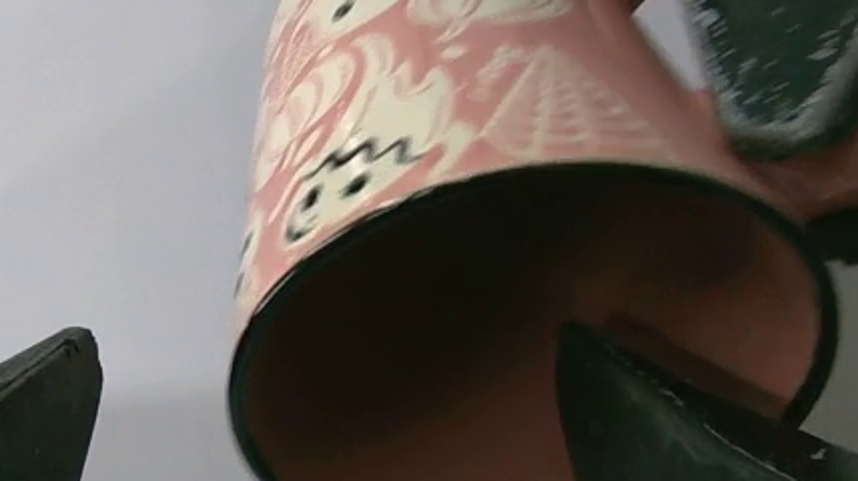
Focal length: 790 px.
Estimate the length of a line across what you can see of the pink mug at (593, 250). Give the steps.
Real span: about 8.2 cm
Edge pixels: (252, 189), (832, 294)
Span in pixels = sqrt((832 - 252)^2 + (294 - 189)^2) = 589 px
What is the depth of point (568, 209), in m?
0.156
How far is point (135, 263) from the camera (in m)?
0.688
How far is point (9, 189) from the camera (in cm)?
67.3
